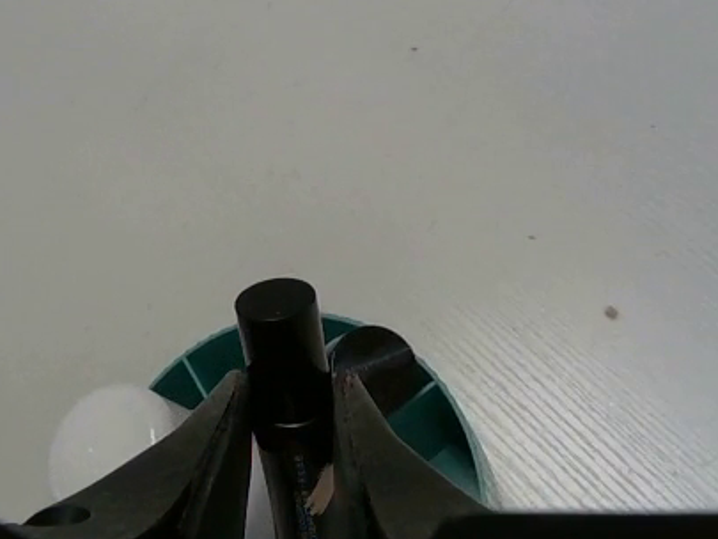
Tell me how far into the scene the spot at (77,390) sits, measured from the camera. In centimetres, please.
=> 39.8
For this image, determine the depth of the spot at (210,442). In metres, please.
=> 0.101
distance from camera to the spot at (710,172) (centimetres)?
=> 34.7
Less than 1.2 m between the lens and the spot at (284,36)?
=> yes
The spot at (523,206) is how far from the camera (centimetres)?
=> 36.8
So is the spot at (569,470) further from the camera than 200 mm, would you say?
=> yes
